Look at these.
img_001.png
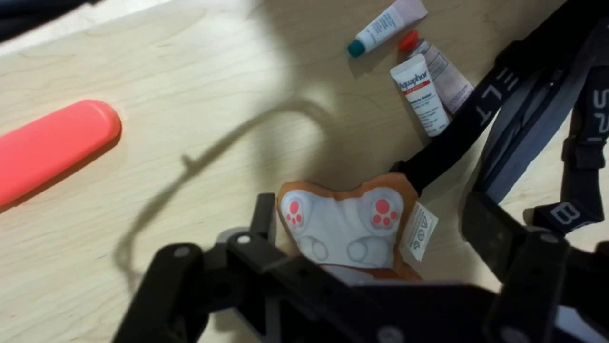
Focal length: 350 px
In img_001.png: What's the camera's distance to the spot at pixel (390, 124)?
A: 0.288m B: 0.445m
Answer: A: 0.288m
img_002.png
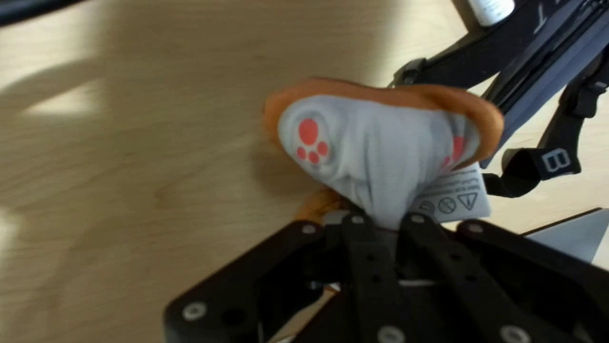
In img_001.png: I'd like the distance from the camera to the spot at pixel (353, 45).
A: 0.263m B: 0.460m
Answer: A: 0.263m
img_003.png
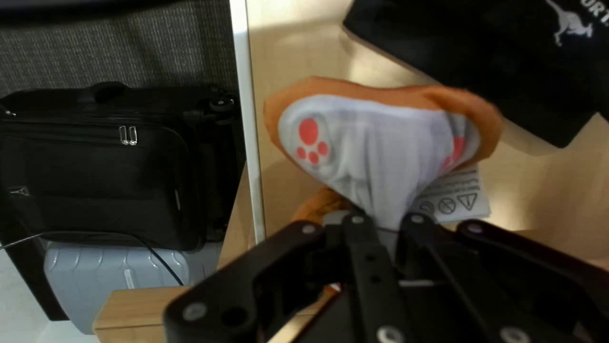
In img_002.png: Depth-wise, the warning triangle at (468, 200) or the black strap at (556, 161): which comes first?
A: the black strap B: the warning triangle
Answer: B: the warning triangle
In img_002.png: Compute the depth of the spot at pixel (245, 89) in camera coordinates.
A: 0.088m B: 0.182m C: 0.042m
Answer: B: 0.182m
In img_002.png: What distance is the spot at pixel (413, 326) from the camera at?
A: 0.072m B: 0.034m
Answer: A: 0.072m
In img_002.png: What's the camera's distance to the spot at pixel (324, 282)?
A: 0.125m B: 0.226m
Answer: A: 0.125m
